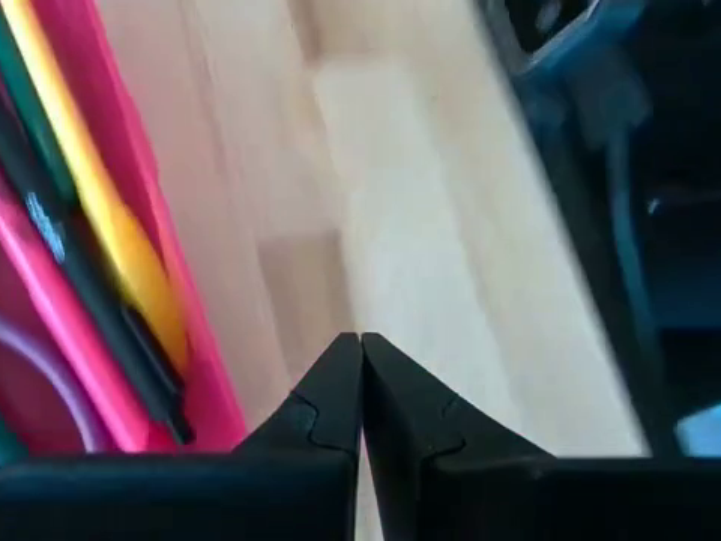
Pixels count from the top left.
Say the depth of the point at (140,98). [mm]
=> 183mm
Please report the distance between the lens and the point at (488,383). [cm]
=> 20.5cm
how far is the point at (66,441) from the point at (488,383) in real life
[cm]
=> 15.7cm
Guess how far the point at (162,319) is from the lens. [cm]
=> 15.7cm
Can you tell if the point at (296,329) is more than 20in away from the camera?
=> nope
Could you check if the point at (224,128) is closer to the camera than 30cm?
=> yep
